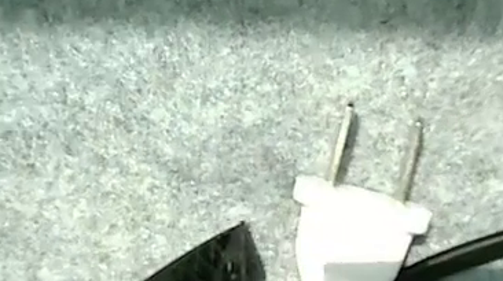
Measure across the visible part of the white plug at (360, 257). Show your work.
True span: about 2.1 cm
Endpoints: (300, 223), (395, 278)
Span in pixels = sqrt((395 - 300)^2 + (278 - 223)^2) = 110 px
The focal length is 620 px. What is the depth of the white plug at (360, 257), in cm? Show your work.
Distance from the camera = focal length * true span / span in pixels = 620 * 2.1 / 110 = 11.8 cm
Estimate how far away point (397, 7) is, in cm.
11.3
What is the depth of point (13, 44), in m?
0.124
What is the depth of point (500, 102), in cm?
11.2
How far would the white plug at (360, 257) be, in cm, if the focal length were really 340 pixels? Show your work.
Distance from the camera = focal length * true span / span in pixels = 340 * 2.1 / 110 = 6.5 cm
